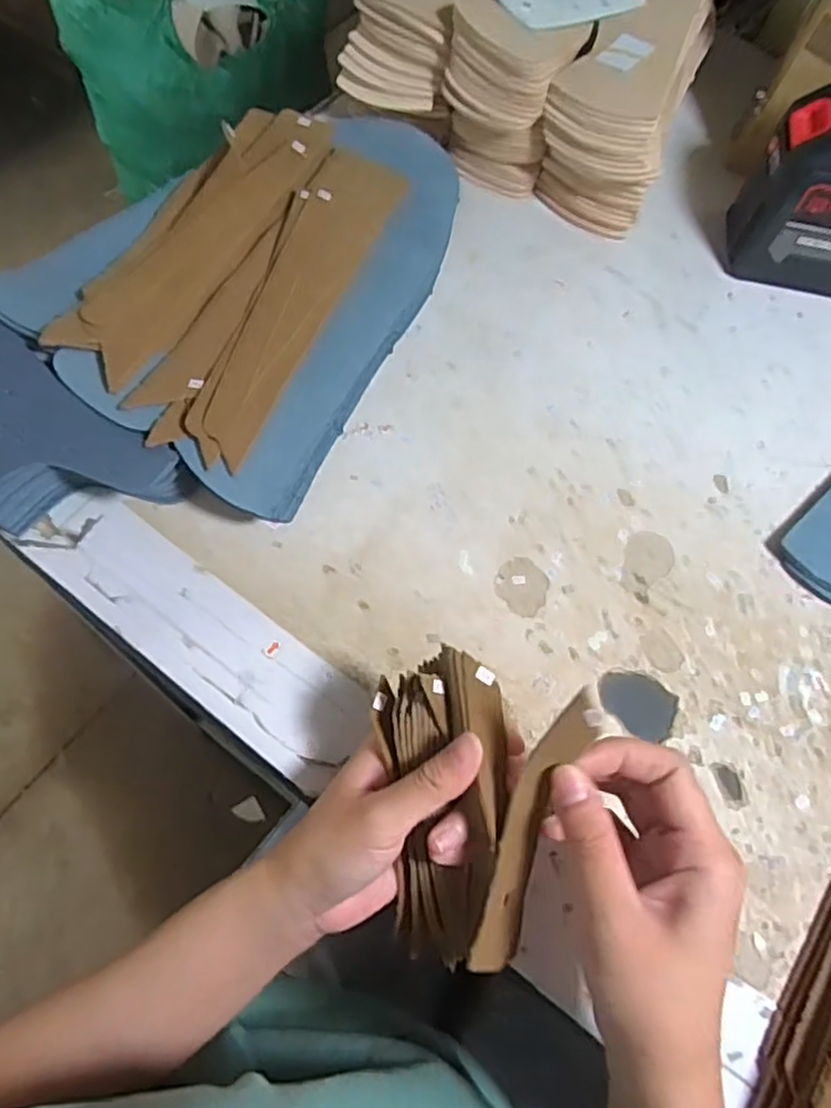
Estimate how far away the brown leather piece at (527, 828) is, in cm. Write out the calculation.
Edges: (591, 684), (472, 970)
Actual size ≈ 12.1 cm
Apparent size = sqrt((591 - 472)^2 + (970 - 684)^2) = 310 px
Focal length ≈ 700 px
Distance from the camera = focal length * actual size / apparent size = 700 * 12.1 / 310 = 27.3 cm
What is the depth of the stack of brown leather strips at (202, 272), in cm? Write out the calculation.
Edges: (329, 125), (127, 409)
Actual size ≈ 21.0 cm
Apparent size = sqrt((329 - 127)^2 + (409 - 125)^2) = 349 px
Distance from the camera = focal length * actual size / apparent size = 700 * 21.0 / 349 = 42.1 cm
